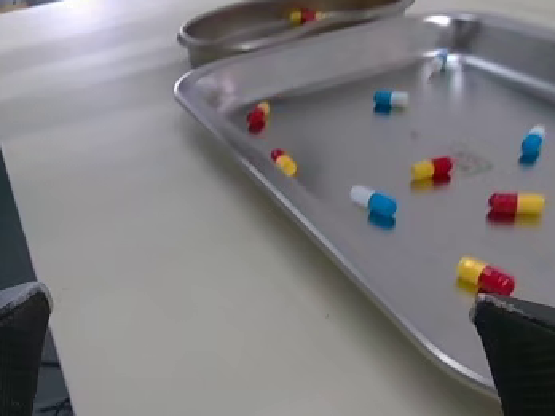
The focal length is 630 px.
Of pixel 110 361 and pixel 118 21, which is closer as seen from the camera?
pixel 110 361

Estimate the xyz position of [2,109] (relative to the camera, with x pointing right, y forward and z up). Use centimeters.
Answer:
(-19.9, 43.9, 7.2)

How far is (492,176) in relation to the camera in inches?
11.26

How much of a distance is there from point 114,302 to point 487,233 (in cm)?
14.6

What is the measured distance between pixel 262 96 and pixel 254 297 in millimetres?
187

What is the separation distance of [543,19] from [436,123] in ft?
0.634

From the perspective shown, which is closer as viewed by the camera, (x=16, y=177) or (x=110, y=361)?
(x=110, y=361)

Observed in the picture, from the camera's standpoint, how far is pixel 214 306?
22.4 cm

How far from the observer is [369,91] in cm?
38.4

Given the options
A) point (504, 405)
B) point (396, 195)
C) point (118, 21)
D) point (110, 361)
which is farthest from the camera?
point (118, 21)

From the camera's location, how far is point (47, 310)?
0.098 m

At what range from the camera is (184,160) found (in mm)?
336

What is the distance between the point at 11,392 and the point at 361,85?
1.125 ft

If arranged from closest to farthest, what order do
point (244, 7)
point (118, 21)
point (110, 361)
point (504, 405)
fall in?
point (504, 405) < point (110, 361) < point (244, 7) < point (118, 21)

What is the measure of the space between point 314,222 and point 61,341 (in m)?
0.100

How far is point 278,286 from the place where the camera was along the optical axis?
0.759 feet

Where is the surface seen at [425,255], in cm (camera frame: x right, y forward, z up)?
(5.5, 23.8, -1.8)

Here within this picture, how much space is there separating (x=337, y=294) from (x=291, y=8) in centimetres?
36.0

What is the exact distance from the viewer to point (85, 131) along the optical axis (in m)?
0.384

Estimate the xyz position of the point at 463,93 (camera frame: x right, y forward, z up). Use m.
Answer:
(0.104, 0.370, 0.064)

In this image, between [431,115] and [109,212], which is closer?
[109,212]

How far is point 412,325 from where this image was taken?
0.171 metres

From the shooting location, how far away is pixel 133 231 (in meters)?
0.275
